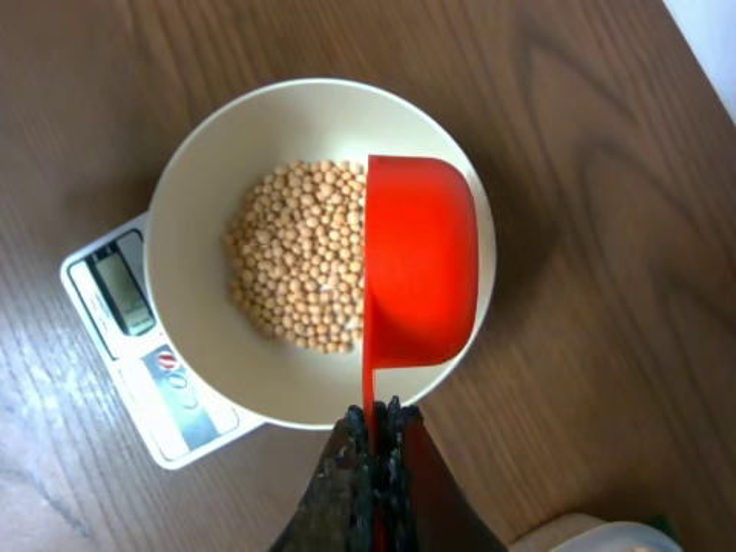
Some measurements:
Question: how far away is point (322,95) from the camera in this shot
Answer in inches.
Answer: Approximately 9.7 in

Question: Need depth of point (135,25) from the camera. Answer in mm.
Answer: Approximately 337 mm

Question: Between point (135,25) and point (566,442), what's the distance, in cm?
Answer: Approximately 41.3 cm

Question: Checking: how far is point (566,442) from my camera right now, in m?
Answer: Approximately 0.342 m

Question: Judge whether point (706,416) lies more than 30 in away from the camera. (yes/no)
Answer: No

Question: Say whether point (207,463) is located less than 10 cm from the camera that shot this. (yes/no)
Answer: No

